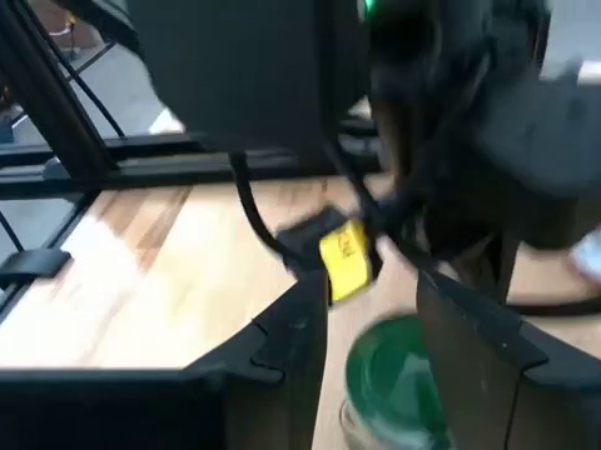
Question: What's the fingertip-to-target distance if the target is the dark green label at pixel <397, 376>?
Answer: Approx. 2.9 centimeters

